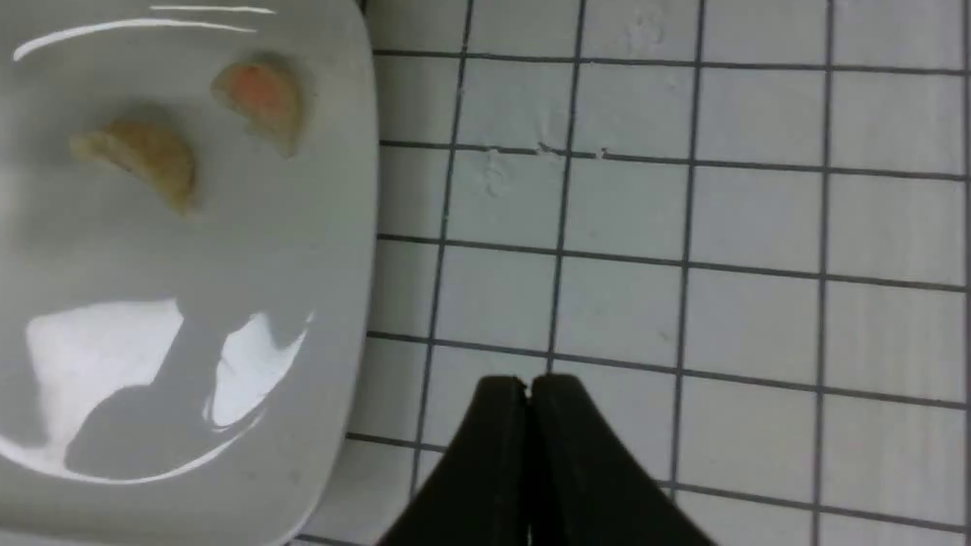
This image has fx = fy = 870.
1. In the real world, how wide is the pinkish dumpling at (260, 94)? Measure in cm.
The pinkish dumpling at (260, 94): about 3.6 cm.
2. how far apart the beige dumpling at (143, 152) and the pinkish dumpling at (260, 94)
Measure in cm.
Estimated: 5.3 cm.
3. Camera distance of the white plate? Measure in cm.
The camera is 34.4 cm from the white plate.
